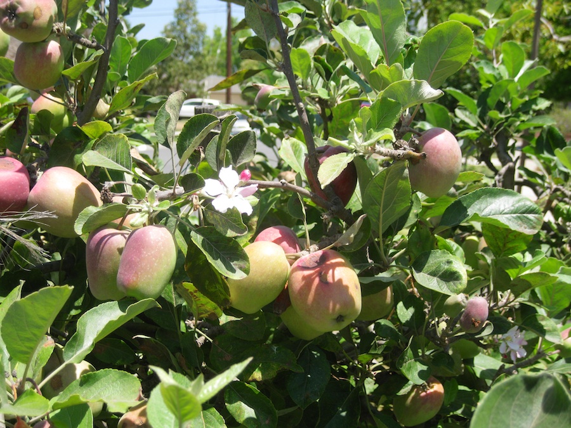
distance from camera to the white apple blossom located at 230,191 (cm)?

The white apple blossom located at 230,191 sits about 59.9 centimetres away.

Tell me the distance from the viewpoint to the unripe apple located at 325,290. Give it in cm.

Close to 59.8 centimetres.

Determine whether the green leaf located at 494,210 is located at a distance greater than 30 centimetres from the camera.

yes

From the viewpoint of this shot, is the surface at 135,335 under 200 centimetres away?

yes

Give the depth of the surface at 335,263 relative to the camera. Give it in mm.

About 616 millimetres from the camera.

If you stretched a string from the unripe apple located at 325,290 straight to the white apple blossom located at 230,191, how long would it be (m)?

Roughly 0.107 metres in a straight line.

